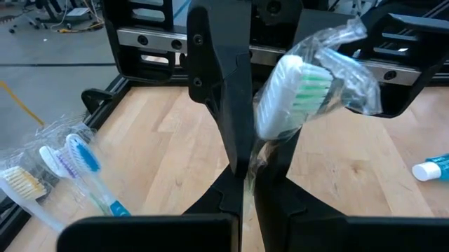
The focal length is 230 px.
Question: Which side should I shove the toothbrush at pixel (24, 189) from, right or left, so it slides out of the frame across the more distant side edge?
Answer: left

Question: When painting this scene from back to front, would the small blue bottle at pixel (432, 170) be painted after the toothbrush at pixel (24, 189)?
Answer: no

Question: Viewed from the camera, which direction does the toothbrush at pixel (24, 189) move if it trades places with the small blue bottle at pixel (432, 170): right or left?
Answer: right

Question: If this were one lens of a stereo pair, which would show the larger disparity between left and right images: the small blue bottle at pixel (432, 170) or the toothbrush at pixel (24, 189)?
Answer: the toothbrush

